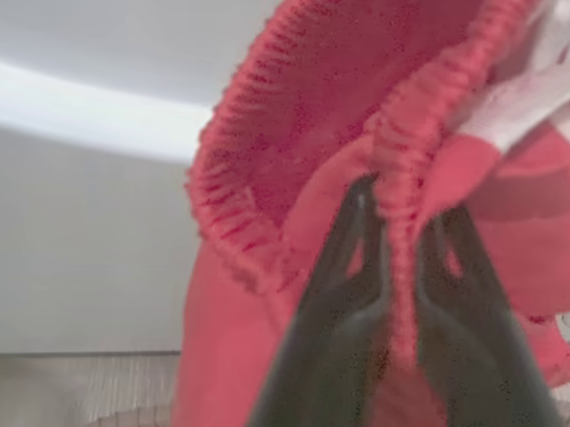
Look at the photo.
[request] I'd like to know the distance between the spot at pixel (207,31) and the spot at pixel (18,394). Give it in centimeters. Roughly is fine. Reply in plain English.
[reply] My estimate is 33 centimetres.
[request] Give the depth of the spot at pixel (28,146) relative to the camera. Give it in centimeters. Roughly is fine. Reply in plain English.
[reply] I'd estimate 26 centimetres.
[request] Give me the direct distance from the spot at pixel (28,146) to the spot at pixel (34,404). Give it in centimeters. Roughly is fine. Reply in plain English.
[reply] Estimated: 26 centimetres.
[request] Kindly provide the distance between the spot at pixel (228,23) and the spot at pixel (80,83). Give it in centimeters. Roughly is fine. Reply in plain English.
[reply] Approximately 6 centimetres.
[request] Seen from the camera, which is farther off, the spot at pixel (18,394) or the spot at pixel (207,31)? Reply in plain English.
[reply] The spot at pixel (18,394), I'd say.
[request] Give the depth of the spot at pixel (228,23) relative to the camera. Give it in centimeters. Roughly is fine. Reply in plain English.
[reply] About 22 centimetres.
